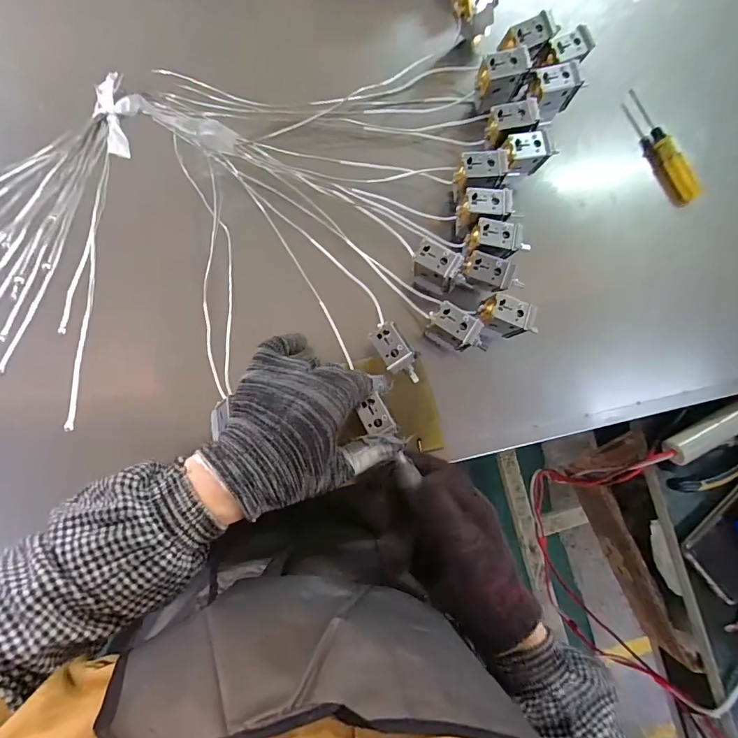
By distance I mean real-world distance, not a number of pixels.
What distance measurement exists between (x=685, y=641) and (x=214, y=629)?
1.908 ft

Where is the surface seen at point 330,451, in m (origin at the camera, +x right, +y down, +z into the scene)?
(-0.027, 0.057, 0.306)

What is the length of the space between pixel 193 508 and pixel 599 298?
1.711ft

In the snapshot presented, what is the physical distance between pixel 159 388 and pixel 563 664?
0.426m

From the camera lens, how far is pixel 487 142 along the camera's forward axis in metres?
0.417

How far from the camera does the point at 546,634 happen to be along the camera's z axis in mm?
324

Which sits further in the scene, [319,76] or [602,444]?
[602,444]

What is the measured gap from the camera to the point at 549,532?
112.8cm

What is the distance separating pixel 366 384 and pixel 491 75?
0.298m

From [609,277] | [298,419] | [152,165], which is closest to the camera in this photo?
[298,419]

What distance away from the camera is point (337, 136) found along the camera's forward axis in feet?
1.408

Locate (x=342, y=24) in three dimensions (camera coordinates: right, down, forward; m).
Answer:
(-0.028, -0.356, 0.456)

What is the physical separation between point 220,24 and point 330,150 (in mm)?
187

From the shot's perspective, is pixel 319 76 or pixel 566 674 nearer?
pixel 566 674

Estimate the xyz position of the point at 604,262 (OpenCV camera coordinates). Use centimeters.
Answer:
(28.8, -13.0, 54.1)

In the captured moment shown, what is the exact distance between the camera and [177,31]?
0.447 m

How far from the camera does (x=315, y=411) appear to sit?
0.296 meters

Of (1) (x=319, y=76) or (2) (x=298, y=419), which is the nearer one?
(2) (x=298, y=419)

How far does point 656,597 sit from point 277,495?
0.540m

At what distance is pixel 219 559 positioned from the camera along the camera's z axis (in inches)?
16.58

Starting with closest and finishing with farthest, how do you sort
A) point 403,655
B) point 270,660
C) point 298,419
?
point 270,660
point 403,655
point 298,419

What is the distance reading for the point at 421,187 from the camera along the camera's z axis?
43.8cm

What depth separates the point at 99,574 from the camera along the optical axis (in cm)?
25.4
